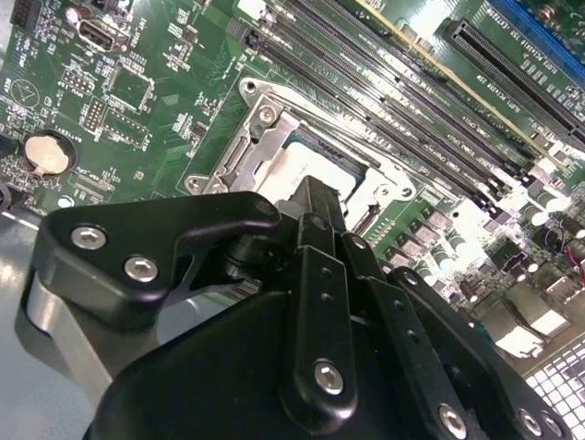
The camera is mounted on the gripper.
Question: Work out which of the point at (260, 197) and the point at (246, 127) is closer to the camera.
Answer: The point at (260, 197).

Question: Work out which of the point at (220, 49) and the point at (309, 277) is closer to the camera.
Answer: The point at (309, 277).

Question: Work out which of the point at (445, 365) and the point at (101, 120) is closer to the camera.
Answer: The point at (445, 365).

